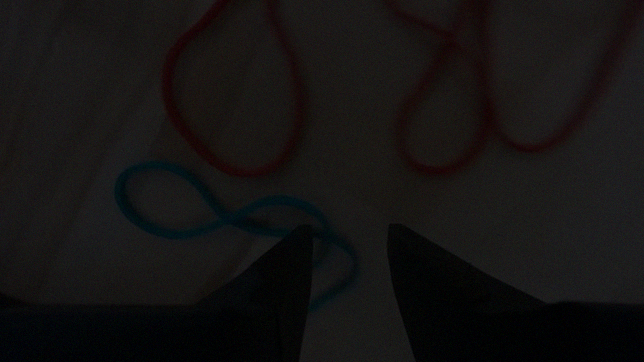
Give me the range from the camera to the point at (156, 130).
Its depth is about 0.097 m.
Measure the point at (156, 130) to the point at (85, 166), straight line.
It comes to 0.028 m.
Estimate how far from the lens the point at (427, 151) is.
About 0.102 m.
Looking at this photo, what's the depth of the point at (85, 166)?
0.102 m.
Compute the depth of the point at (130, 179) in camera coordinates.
I'd say 0.104 m.
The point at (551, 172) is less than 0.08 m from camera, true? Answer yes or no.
no
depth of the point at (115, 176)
Close to 0.104 m.
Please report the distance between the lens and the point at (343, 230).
Roughly 0.114 m.
